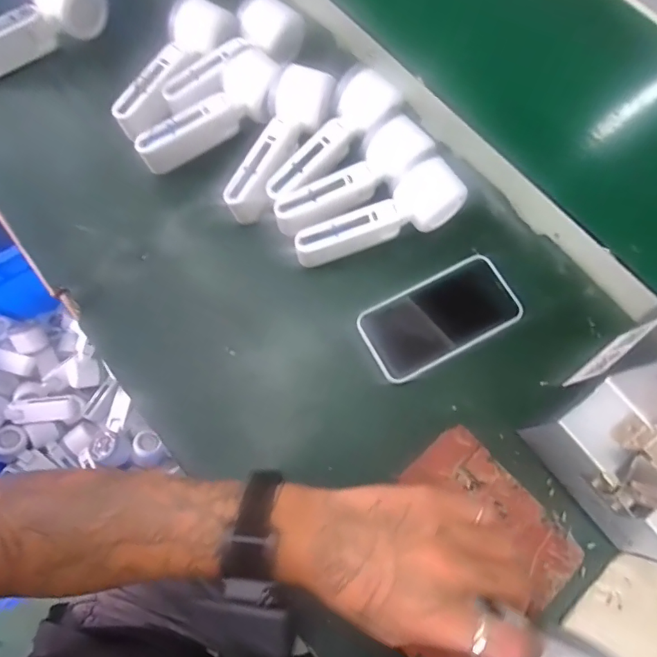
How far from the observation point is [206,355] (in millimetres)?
421

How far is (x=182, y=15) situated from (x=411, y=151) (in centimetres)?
26.4

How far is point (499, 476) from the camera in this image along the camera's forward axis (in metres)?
0.356

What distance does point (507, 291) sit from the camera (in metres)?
0.432

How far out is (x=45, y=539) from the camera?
0.284 meters

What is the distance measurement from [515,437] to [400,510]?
6.43 inches

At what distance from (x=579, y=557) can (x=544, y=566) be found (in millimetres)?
25

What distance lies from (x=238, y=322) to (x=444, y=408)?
0.666 feet

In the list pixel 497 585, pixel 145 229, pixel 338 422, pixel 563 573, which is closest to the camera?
pixel 497 585

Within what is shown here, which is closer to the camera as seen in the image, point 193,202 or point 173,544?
point 173,544

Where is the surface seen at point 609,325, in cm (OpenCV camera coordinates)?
(26.4, -0.3, 43.3)

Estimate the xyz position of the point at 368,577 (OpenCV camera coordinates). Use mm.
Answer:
(24, 147, 272)

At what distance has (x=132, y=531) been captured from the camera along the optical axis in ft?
0.956

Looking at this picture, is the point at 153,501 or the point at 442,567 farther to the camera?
the point at 153,501

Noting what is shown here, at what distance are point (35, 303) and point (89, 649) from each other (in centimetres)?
71.7

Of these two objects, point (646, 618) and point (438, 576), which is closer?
point (438, 576)

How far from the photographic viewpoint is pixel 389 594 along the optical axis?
265 mm

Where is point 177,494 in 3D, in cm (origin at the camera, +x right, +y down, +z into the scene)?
(-10.0, 11.0, 30.5)

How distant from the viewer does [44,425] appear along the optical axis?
834mm

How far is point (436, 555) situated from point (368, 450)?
146mm

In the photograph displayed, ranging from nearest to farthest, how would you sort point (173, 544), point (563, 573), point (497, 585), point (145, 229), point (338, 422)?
1. point (497, 585)
2. point (173, 544)
3. point (563, 573)
4. point (338, 422)
5. point (145, 229)

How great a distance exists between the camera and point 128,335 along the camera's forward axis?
1.356ft

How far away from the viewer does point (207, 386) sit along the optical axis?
416mm
